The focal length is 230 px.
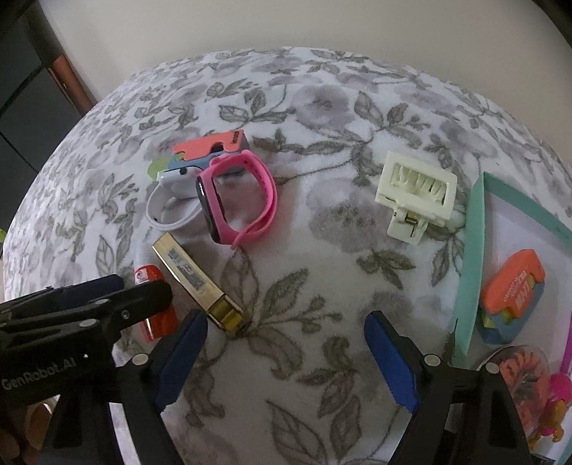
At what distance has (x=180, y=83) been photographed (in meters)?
0.32

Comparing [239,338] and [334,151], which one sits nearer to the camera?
[239,338]

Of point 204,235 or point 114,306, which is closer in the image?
point 114,306

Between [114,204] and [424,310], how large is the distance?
0.950 ft

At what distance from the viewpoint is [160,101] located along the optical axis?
30.1 centimetres

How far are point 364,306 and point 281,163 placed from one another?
0.12 meters

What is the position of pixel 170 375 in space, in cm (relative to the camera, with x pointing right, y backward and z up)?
(-4.2, -6.6, -5.1)

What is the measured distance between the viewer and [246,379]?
0.11 m

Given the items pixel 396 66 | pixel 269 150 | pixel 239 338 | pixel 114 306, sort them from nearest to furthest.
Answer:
pixel 114 306 < pixel 239 338 < pixel 269 150 < pixel 396 66

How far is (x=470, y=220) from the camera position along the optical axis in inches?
4.95

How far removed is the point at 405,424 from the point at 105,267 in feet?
0.84

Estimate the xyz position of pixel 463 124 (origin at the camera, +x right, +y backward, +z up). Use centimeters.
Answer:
(19.7, -18.4, 12.5)

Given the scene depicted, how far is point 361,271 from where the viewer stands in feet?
0.44

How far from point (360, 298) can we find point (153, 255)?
145 millimetres

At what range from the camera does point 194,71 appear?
1.122 ft

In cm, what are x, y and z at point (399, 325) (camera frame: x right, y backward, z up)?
(6.6, -11.5, -5.2)

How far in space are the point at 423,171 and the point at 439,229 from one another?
42 millimetres

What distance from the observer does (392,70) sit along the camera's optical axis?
0.25 metres

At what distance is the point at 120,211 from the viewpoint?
193mm

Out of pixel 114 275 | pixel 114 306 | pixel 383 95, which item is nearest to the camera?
pixel 114 306

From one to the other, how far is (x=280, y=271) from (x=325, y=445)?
111 millimetres

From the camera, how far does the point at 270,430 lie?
0.316 ft

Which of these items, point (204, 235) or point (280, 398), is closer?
point (280, 398)
